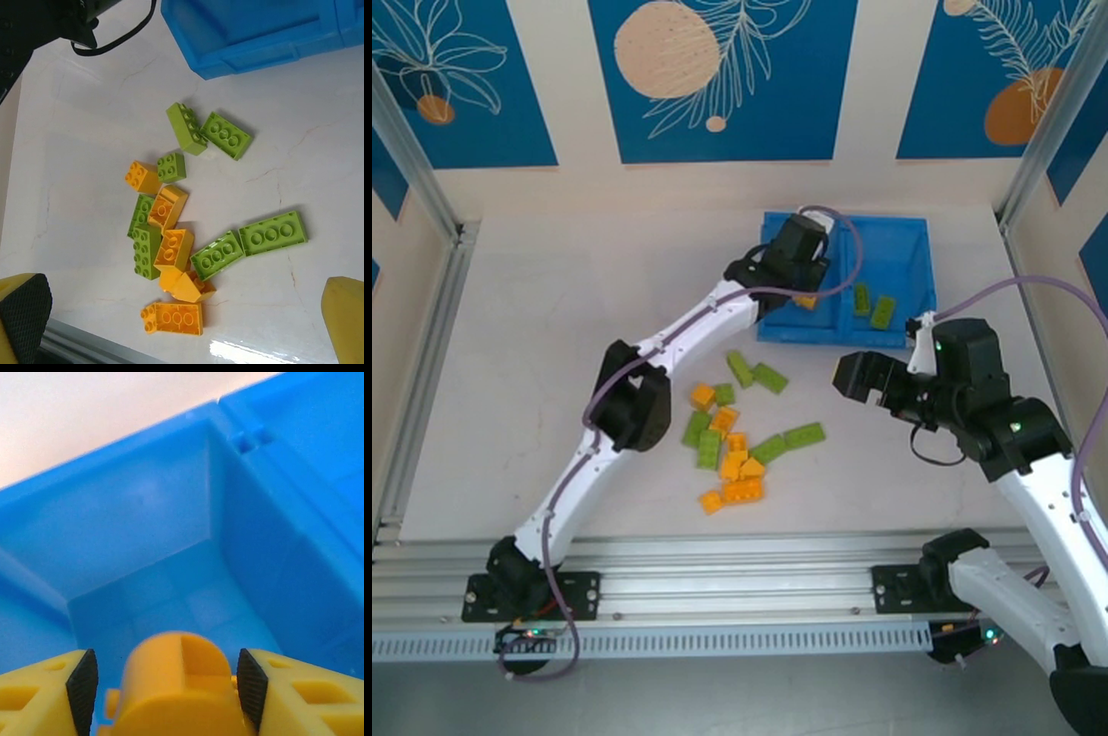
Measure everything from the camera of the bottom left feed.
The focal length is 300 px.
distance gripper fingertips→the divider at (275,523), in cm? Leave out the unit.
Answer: 7.7
